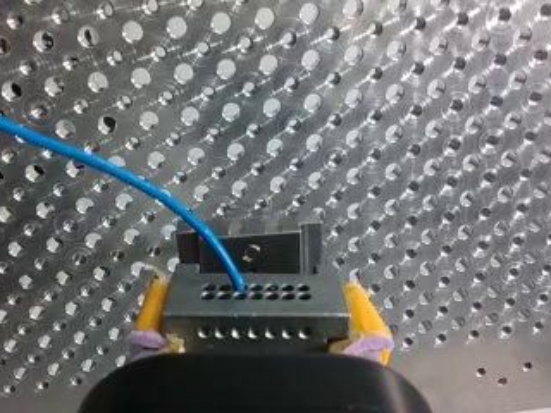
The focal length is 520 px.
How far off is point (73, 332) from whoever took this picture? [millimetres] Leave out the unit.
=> 289
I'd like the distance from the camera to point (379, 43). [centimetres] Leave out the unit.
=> 24.6
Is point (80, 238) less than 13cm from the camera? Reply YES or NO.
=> NO
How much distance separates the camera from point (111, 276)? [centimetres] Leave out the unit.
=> 27.8
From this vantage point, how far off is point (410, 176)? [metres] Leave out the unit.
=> 0.273
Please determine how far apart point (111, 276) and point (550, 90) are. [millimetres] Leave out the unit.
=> 244
